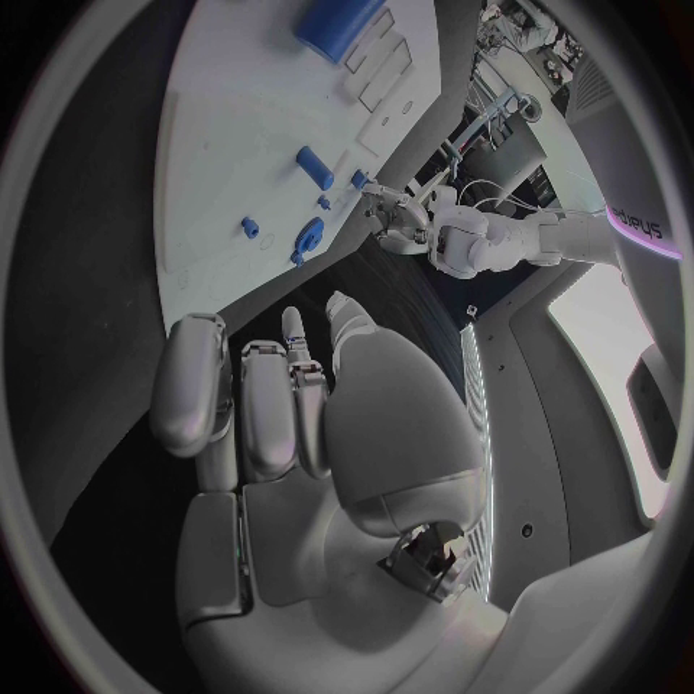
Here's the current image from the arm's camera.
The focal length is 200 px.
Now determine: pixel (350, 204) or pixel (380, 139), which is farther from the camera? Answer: Pixel (350, 204).
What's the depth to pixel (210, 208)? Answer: 4.3 inches.
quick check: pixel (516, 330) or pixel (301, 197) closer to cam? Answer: Pixel (301, 197).
